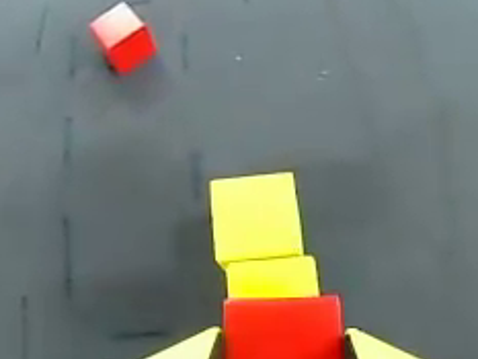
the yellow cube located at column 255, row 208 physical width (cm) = 3.0
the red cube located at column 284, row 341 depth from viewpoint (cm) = 10.5
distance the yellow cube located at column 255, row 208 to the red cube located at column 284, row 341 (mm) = 58
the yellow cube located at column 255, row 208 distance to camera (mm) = 153
